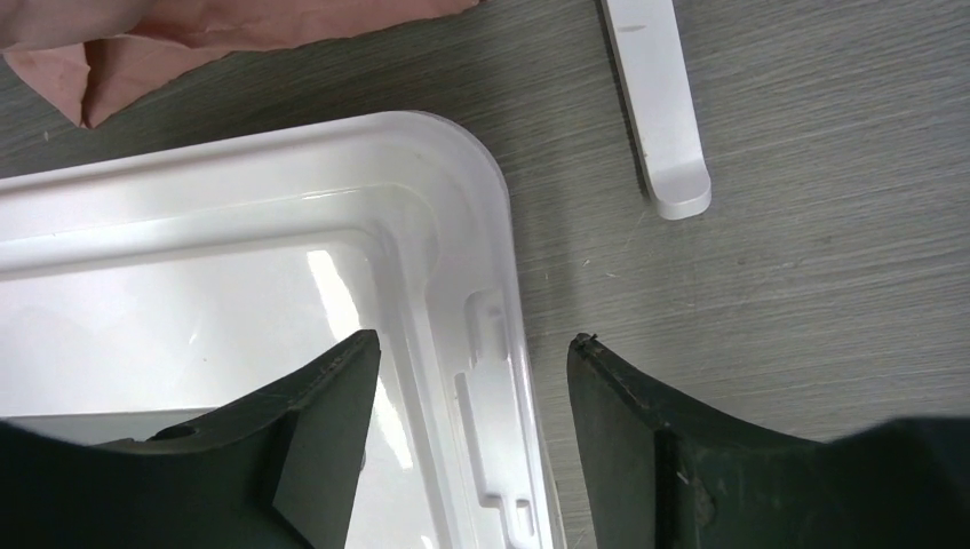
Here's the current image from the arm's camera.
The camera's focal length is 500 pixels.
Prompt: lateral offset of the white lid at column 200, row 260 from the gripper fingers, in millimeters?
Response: 91 mm left, roughly.

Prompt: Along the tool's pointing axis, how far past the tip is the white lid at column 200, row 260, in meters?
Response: It's 0.030 m.

